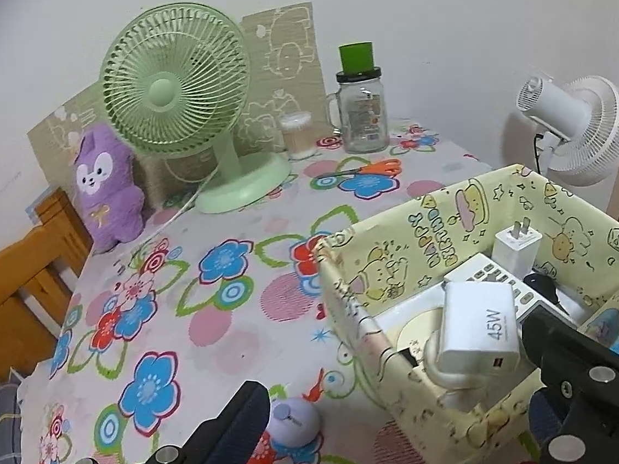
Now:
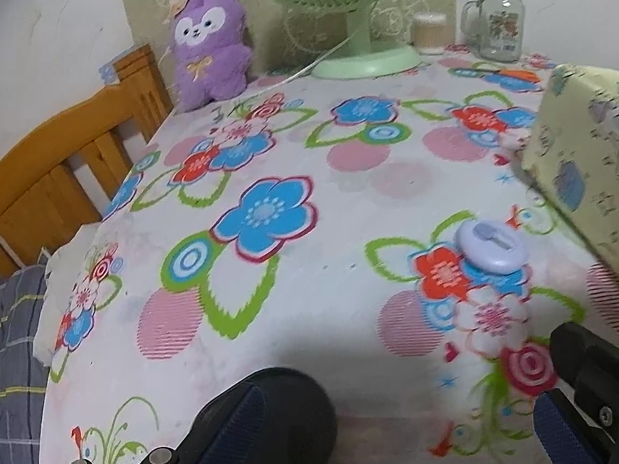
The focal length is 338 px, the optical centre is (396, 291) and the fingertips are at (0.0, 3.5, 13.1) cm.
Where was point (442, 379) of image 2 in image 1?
out of view
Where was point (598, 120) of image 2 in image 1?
[342, 313]
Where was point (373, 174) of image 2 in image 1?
[217, 348]
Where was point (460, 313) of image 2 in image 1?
out of view
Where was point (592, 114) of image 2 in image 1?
[339, 306]
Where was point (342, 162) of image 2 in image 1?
[198, 335]
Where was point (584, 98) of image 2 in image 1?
[330, 289]
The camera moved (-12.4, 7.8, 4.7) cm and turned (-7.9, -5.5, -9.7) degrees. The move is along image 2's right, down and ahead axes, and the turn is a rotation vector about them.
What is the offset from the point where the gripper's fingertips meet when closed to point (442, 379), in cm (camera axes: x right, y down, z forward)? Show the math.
Same point in image 1: out of view, so can't triangulate
Depth by eye ≈ 15.5 cm
Right of the camera ≈ 2.2 cm
Down from the camera ≈ 4.2 cm
Offset = (right, down, depth) - fingertips = (2.2, 4.2, 15.5) - (0.0, 3.5, 13.1) = (2.2, 0.7, 2.4) cm
Between the fingers? no
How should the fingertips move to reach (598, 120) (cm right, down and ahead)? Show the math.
Same point in image 1: (342, 313)
Lens distortion: too large to triangulate
Depth by eye ≈ 14.6 cm
Right of the camera ≈ 11.3 cm
Down from the camera ≈ -9.6 cm
Offset = (right, down, depth) - fingertips = (11.3, -9.6, 14.6) - (0.0, 3.5, 13.1) = (11.3, -13.1, 1.5) cm
Between the fingers? no
